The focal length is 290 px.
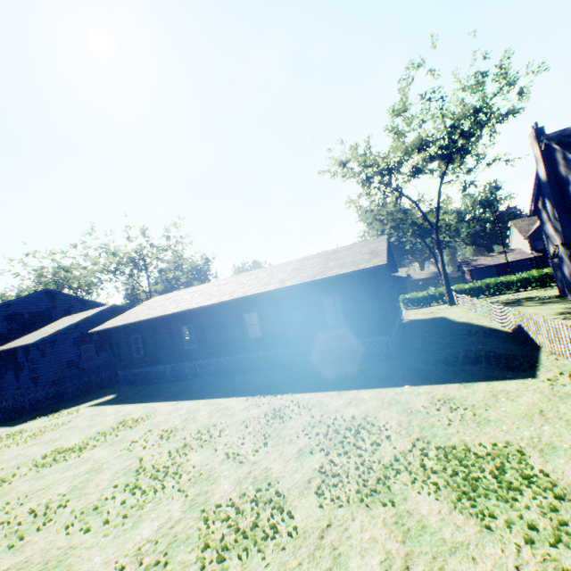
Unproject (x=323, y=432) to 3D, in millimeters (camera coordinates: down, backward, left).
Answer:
(3890, -7566, -1005)

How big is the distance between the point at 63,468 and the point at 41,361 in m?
17.7

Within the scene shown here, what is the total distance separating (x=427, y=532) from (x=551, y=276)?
37.4m

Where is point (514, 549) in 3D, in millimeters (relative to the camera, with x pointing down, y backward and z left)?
(3275, -3547, -2843)

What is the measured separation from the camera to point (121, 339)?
856 inches

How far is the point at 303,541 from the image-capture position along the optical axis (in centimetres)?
429

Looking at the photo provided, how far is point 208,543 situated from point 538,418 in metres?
7.09

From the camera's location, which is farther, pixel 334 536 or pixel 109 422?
pixel 109 422

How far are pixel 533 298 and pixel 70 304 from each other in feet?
150

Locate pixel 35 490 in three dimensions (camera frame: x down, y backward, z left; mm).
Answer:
(5485, -7648, 6704)

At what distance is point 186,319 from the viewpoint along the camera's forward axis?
755 inches

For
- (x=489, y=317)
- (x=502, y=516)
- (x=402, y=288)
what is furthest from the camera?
(x=402, y=288)

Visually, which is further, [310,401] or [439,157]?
[439,157]

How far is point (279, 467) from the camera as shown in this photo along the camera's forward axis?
6.41 m

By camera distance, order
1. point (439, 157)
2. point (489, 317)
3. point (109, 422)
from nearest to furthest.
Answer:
point (109, 422) < point (489, 317) < point (439, 157)

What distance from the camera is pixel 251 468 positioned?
21.6 ft

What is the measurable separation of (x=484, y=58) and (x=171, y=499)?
3434cm

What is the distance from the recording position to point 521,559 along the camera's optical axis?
11.2 ft

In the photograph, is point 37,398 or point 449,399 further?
point 37,398

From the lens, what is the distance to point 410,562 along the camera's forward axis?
364 centimetres

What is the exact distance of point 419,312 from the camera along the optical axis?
3039cm

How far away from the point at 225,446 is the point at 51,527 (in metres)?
3.81

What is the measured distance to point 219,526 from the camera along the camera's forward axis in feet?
16.2
